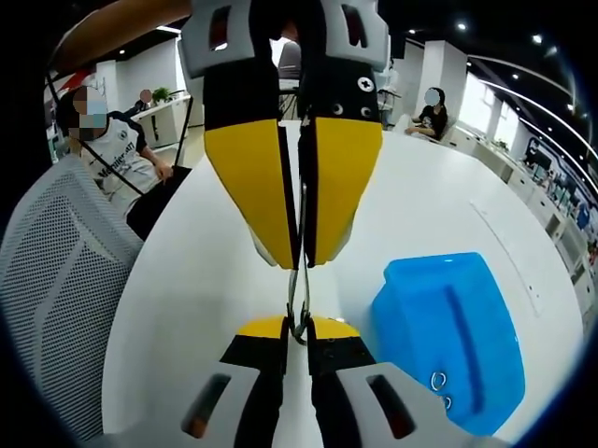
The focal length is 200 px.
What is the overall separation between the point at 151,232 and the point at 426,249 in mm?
345

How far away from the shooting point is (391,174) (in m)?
0.348

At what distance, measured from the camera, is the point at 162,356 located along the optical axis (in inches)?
4.10

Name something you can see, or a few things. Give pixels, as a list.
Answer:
- thin metal tweezers (300, 280)
- container (459, 328)

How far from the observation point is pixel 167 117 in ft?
7.419

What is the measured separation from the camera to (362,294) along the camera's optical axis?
6.49 inches

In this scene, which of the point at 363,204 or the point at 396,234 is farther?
the point at 363,204

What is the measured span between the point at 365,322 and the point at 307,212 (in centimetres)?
12.9

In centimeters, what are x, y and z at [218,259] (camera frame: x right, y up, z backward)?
(-8.2, -3.1, -18.3)

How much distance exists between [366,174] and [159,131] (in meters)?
3.753

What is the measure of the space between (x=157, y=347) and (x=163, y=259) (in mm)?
97

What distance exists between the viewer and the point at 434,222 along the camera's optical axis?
24.8 centimetres

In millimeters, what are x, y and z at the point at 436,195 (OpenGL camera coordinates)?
(259, 62, -309)

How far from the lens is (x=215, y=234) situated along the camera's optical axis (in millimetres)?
207

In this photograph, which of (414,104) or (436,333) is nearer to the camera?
(436,333)

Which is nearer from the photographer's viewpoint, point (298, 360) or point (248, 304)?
point (298, 360)

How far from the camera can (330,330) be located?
0.280 feet

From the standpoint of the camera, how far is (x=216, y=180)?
291 millimetres
